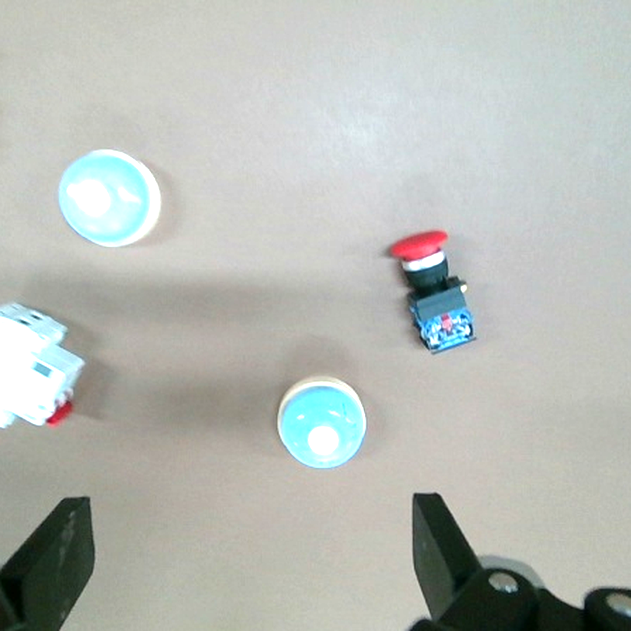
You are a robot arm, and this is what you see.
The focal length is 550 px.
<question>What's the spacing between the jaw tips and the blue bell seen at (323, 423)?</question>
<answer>212 millimeters</answer>
